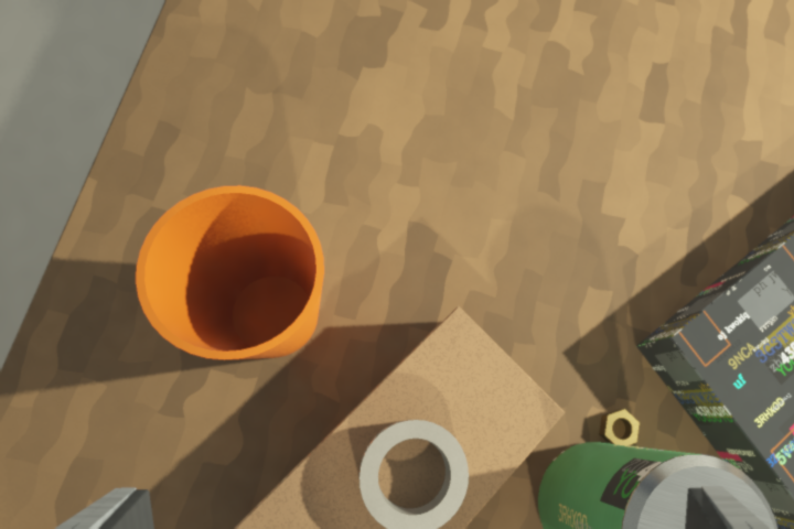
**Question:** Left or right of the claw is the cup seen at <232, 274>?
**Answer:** left

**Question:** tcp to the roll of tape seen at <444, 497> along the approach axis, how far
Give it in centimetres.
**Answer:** 14.6 centimetres

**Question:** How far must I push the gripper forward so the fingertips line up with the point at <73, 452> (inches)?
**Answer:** 7.4 inches

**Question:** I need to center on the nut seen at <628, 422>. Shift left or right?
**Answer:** right

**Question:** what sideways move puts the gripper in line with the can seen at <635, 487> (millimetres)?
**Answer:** right by 72 millimetres

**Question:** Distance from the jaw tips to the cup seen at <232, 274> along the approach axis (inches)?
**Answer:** 8.5 inches

